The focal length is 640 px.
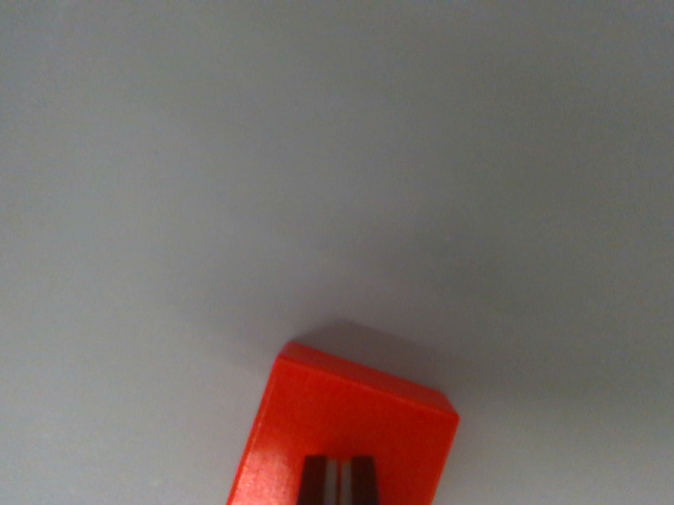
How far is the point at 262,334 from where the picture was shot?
0.166 metres

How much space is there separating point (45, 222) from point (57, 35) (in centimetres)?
4.8

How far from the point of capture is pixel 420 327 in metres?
0.165

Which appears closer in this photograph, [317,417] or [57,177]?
[317,417]

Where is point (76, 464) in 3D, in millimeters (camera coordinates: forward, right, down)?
(168, -69, 53)

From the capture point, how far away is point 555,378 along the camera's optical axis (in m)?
0.165

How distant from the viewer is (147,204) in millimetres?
166

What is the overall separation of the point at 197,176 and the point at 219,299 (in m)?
0.032

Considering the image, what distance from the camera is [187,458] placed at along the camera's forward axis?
16.7 centimetres

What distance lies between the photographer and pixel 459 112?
0.537ft

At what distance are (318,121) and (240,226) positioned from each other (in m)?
0.034

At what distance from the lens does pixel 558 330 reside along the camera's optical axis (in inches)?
6.48

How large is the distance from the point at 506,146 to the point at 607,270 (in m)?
0.041

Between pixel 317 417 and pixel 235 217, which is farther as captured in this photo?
pixel 235 217

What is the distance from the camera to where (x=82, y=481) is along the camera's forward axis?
0.551 feet

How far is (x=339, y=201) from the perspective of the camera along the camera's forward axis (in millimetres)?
165

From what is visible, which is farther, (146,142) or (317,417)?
(146,142)

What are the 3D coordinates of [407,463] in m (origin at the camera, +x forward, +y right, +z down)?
(0.146, 0.015, 0.046)

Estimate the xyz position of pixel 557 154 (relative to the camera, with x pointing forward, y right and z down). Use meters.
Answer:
(0.164, 0.055, -0.027)

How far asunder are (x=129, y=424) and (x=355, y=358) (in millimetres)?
61

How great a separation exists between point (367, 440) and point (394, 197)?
0.060 meters
